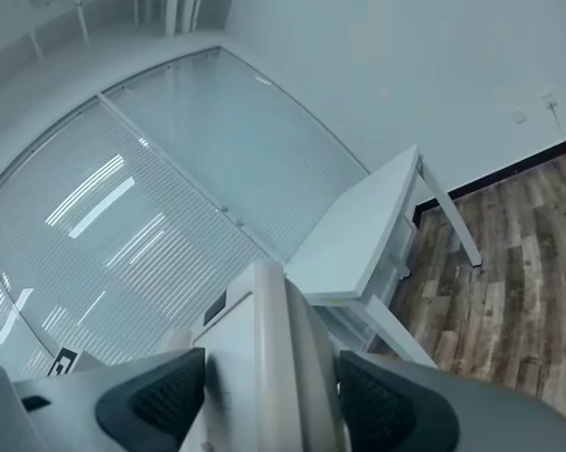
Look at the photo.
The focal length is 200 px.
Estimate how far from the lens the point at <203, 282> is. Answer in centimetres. About 82.4 cm
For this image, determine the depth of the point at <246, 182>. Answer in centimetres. About 107.4 cm
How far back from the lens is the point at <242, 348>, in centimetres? About 6.8 cm
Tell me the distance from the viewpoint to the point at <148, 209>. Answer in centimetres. About 81.9 cm
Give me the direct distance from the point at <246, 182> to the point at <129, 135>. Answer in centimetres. About 72.4 cm
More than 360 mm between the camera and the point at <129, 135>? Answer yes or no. Yes
